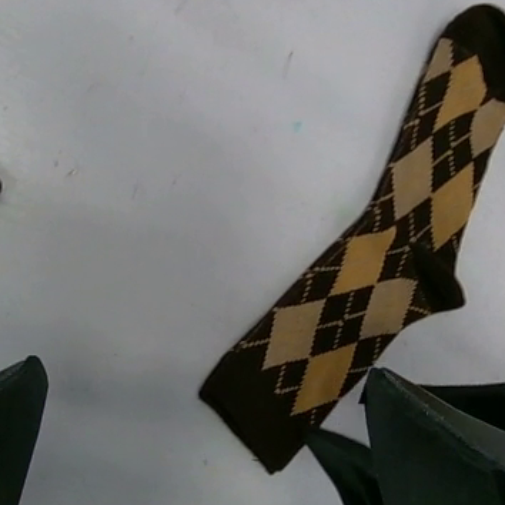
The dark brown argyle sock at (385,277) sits 21.7 cm from the gripper's fingertips.
